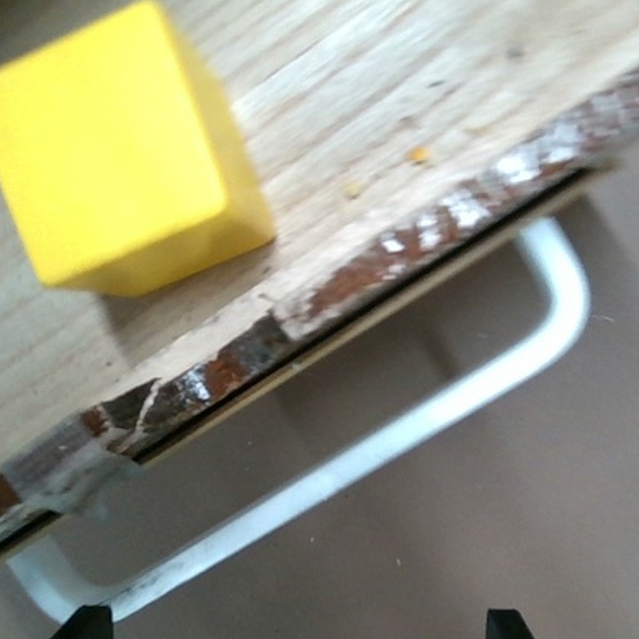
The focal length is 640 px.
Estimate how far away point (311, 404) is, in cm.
31.1
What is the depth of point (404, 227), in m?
0.116
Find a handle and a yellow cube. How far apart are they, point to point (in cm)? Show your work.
Handle: pixel (469, 393), depth ≈ 15.6 cm
Yellow cube: pixel (115, 144), depth ≈ 14.0 cm
Gap in the image plane ≈ 9.9 cm
Depth gap = 15.6 - 14.0 = 1.6 cm
Total distance = sqrt(gap in the image plane^2 + depth gap^2) = sqrt(9.9^2 + 1.6^2) = 10.0 cm
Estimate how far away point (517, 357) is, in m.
0.154
